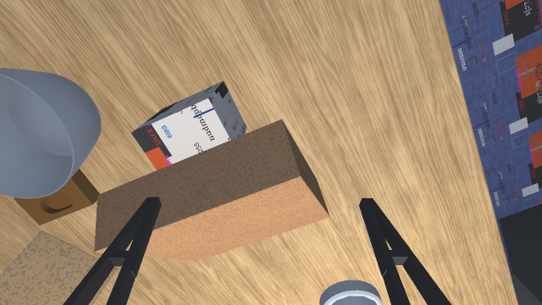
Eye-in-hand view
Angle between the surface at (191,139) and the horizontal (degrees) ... 0 degrees
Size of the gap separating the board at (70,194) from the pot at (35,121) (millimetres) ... 14 mm
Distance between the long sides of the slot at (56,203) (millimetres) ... 21 mm
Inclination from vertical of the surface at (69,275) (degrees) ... 34 degrees
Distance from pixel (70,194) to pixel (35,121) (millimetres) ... 86 mm
